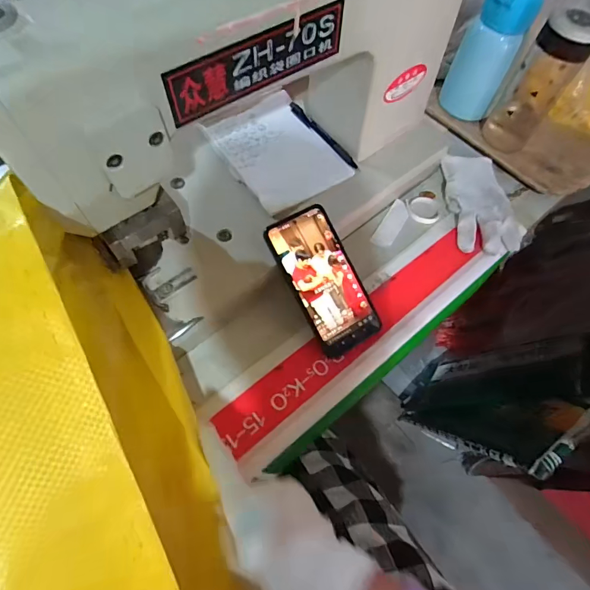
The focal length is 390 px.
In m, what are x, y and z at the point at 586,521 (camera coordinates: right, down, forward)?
(0.548, 0.427, 0.730)

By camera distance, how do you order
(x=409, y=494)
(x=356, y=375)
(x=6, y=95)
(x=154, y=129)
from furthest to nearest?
(x=409, y=494) > (x=356, y=375) > (x=154, y=129) > (x=6, y=95)

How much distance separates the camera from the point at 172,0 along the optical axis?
262 millimetres

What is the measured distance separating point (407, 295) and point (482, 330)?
81.5 centimetres

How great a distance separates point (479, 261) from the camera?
51.4cm

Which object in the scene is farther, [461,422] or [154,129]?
[461,422]

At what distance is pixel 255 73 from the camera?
1.024 ft

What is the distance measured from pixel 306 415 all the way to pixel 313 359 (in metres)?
0.062

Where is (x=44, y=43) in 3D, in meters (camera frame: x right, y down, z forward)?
(-0.140, -0.142, 0.225)

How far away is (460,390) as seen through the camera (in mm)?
1032

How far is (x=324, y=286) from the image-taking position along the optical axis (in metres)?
0.450

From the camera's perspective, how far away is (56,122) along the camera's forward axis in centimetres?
24.3

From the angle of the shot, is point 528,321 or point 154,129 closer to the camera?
point 154,129

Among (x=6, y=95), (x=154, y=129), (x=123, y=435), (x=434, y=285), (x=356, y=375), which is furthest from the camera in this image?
(x=434, y=285)

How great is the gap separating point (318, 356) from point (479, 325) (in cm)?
90.3

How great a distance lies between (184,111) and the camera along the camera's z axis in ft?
0.969

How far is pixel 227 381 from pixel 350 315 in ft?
0.519

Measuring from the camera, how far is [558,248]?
3.067 ft

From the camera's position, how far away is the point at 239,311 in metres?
0.438

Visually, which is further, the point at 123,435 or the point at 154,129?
the point at 123,435

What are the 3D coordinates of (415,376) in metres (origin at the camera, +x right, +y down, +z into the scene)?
(0.371, 0.253, 1.209)

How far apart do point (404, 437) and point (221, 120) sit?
0.955 meters

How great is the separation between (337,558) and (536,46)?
0.603m
